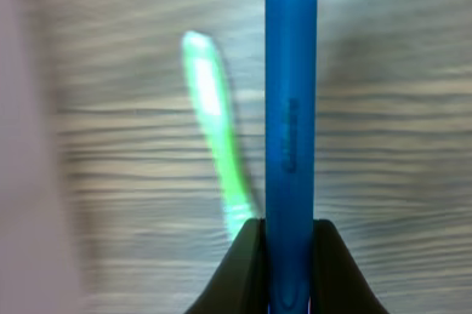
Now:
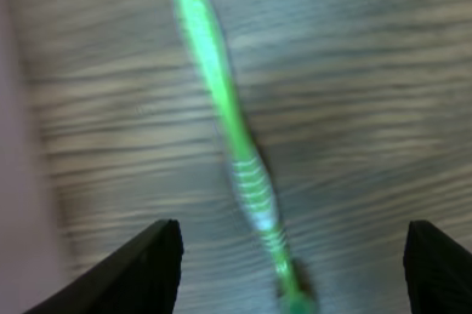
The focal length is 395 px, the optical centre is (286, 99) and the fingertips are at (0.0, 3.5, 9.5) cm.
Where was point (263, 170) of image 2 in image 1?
[254, 209]
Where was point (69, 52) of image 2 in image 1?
[92, 88]
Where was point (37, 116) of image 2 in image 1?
[62, 140]
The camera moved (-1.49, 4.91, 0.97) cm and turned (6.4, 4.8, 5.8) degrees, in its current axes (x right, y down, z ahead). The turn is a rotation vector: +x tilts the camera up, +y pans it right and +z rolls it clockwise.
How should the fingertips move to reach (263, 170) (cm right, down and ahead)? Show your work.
Same point in image 1: (254, 209)
Lens distortion: small
Corrected for the turn = (254, 209) rotated by (-6.4, -4.8, -5.8) degrees = (233, 264)
Parallax in y = 264 − 170 = 94 px
Pixels from centre = 264 − 99 = 165 px
Depth = (focal length × move down − pixels from centre × move ahead) ÷ parallax = (395 × 4.91 − 165 × 0.97) ÷ 94 = (1939.45 − 160.05) ÷ 94 = 1779.4 ÷ 94 = 18.9 cm
Right of the camera = (x − centre x) × depth ÷ focal length = (263 − 286) × 18.9 ÷ 395 = -1.1 cm
Down from the camera = (y − centre y) × depth ÷ focal length = (170 − 99) × 18.9 ÷ 395 = 3.4 cm
Offset = (right, down, depth) − fingertips = (-1.1, 3.4, 18.9) − (0.0, 3.5, 9.5) = (-1.1, -0.1, 9.4) cm
Between the fingers? no
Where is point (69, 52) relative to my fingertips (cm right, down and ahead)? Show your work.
Same point in image 1: (92, 88)
Lens distortion: small
Corrected for the turn = (92, 88) rotated by (-6.4, -4.8, -5.8) degrees = (50, 155)
Parallax in y = 155 − 52 = 103 px
Pixels from centre = 155 − 99 = 56 px
Depth = (focal length × move down − pixels from centre × move ahead) ÷ parallax = (395 × 4.91 − 56 × 0.97) ÷ 103 = (1939.45 − 54.32) ÷ 103 = 1885.13 ÷ 103 = 18.3 cm
Right of the camera = (x − centre x) × depth ÷ focal length = (69 − 286) × 18.3 ÷ 395 = -10.1 cm
Down from the camera = (y − centre y) × depth ÷ focal length = (52 − 99) × 18.3 ÷ 395 = -2.2 cm
Offset = (right, down, depth) − fingertips = (-10.1, -2.2, 18.3) − (0.0, 3.5, 9.5) = (-10.1, -5.7, 8.8) cm
Between the fingers? no
